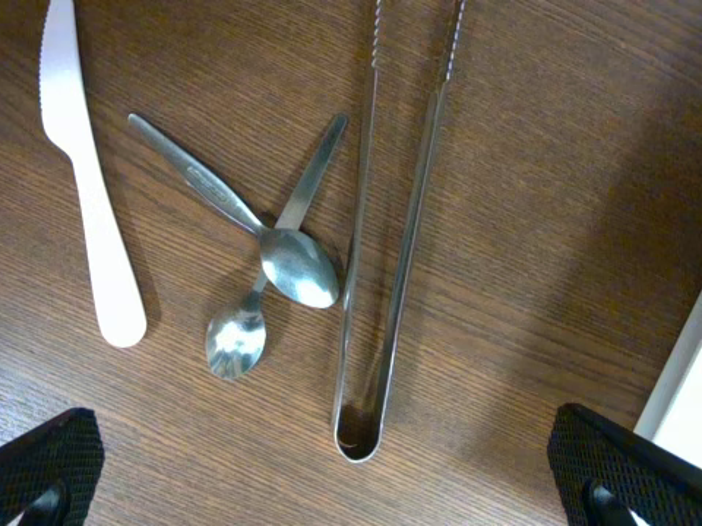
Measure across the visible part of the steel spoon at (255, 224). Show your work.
Real size: about 11.1 cm
Edges: (170, 139), (332, 301)
Apparent size = sqrt((332 - 170)^2 + (301 - 139)^2) = 229 px
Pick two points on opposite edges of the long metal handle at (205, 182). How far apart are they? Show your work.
Real size: about 8.5 cm
Edges: (132, 114), (260, 233)
Apparent size = sqrt((260 - 132)^2 + (233 - 114)^2) = 175 px
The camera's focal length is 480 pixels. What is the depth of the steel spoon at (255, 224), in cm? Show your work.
Distance = focal length * real size / apparent size = 480 * 11.1 / 229 = 23.3 cm
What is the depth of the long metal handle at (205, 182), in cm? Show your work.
Distance = focal length * real size / apparent size = 480 * 8.5 / 175 = 23.3 cm
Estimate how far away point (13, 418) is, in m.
0.225
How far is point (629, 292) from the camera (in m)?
0.236
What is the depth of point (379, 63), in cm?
23.5
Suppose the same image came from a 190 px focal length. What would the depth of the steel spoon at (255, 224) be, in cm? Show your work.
Distance = focal length * real size / apparent size = 190 * 11.1 / 229 = 9.2 cm
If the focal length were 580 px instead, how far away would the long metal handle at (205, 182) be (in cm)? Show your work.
Distance = focal length * real size / apparent size = 580 * 8.5 / 175 = 28.2 cm
